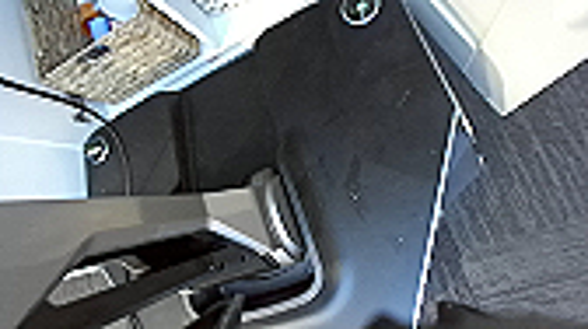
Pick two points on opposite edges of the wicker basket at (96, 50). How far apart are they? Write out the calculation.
True size ≈ 37.0 cm
Endpoints: (36, 50), (197, 50)
Apparent size = 197 − 36 = 161 px
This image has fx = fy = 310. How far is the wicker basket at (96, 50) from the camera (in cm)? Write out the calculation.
Depth = focal length × true size / apparent size = 310 × 37.0 / 161 = 71.2 cm
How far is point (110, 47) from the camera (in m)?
0.626
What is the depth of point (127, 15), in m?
0.750
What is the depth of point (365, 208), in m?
0.393
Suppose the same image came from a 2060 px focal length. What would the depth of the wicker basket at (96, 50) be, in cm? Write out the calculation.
Depth = focal length × true size / apparent size = 2060 × 37.0 / 161 = 473.4 cm
